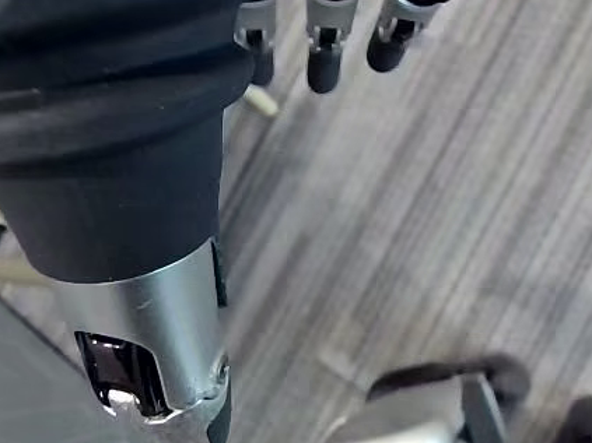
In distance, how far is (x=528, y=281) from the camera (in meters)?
0.53

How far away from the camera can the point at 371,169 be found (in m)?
0.61

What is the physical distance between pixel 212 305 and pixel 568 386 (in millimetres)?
556

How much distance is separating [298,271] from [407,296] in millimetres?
155

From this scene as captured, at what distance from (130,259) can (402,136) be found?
58.1 centimetres

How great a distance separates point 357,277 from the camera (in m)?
0.59

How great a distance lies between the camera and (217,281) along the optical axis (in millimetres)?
92

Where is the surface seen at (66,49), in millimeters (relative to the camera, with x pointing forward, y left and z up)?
(44, 25, 19)

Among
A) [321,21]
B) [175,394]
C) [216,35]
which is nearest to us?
[216,35]

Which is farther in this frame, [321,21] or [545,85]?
[545,85]

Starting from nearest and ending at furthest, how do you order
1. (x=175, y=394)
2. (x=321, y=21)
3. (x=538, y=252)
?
(x=175, y=394), (x=321, y=21), (x=538, y=252)

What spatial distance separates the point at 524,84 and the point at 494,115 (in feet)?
0.18

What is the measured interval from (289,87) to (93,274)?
657 mm

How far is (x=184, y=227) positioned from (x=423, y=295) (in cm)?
53.8

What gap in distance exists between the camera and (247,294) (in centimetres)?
64.7

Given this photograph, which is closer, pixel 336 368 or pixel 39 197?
pixel 39 197

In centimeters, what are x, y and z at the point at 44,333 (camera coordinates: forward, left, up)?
(74.7, 44.8, -19.9)

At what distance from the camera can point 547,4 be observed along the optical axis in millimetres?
562

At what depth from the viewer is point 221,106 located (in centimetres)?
6.1

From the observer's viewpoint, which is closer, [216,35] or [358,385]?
[216,35]

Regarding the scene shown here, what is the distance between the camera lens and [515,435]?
0.51m

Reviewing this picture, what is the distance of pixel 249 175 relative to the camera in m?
0.68

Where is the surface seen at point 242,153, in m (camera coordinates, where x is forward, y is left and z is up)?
(0.692, 0.087, 0.115)
